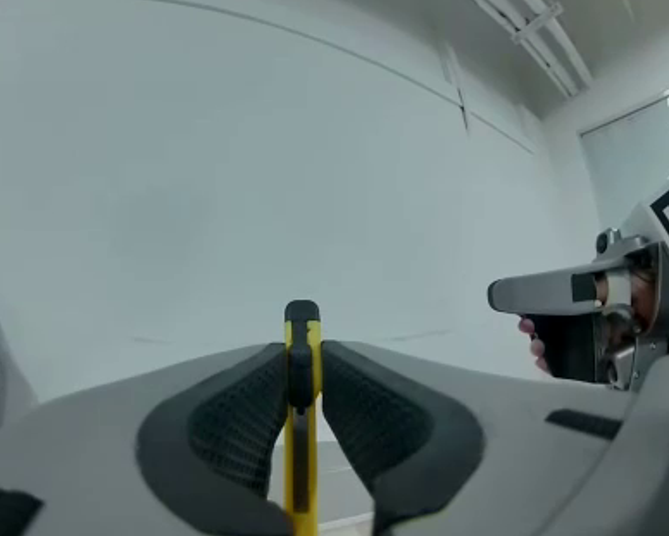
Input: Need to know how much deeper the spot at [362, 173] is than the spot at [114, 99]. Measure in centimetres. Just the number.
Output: 36.2
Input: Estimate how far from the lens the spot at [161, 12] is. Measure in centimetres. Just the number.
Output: 48.1
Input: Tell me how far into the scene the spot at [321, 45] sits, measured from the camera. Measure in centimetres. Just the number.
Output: 77.0
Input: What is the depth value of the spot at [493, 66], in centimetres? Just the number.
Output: 155.9
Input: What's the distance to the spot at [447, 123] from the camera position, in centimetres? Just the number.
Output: 107.5
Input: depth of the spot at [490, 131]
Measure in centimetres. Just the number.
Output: 128.5
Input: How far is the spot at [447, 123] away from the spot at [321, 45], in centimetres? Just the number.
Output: 68.0
